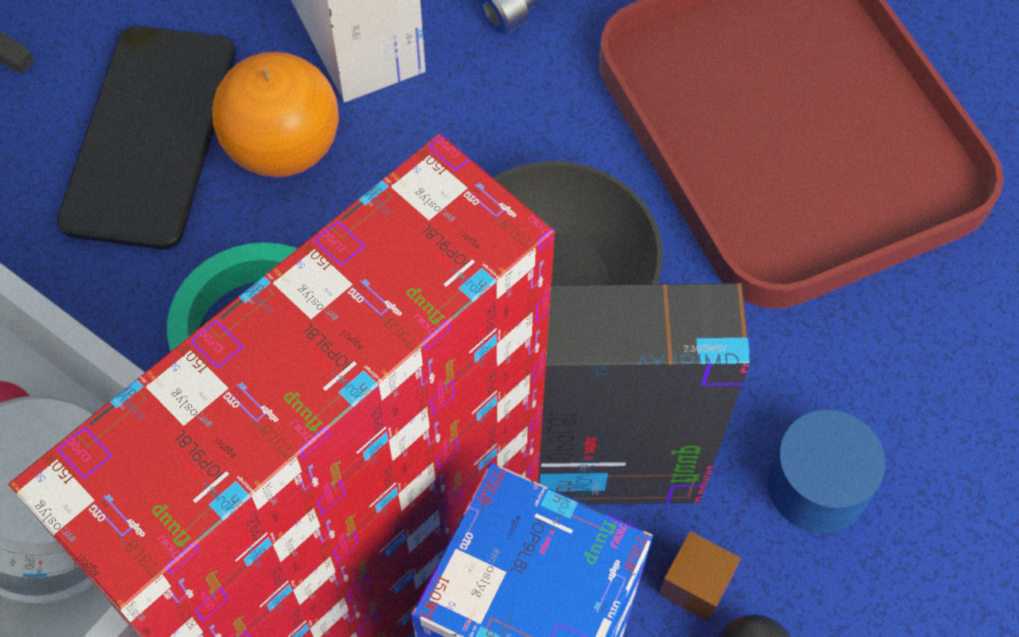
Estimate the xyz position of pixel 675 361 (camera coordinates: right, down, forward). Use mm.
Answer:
(70, 18, 604)

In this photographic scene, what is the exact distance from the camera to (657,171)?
0.853 meters

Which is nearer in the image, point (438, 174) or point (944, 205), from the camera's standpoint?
point (438, 174)

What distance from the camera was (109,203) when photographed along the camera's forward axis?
0.832 m

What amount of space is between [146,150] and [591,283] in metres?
0.276

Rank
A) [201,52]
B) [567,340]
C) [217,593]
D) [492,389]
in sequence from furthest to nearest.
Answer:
[201,52], [567,340], [492,389], [217,593]

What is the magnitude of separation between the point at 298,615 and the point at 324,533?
0.195 feet

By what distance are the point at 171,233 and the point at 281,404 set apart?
385mm

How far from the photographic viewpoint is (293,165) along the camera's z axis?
0.817m

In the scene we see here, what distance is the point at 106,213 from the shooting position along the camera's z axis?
0.829 metres

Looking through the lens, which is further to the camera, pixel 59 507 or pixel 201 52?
pixel 201 52

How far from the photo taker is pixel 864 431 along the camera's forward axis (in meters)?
0.736

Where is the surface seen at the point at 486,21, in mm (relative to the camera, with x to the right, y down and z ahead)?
(-15, -188, 905)

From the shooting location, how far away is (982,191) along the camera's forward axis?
0.846 m

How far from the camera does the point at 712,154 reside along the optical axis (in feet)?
2.810

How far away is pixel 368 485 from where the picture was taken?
20.77 inches

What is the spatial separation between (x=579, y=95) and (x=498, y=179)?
10.6 centimetres
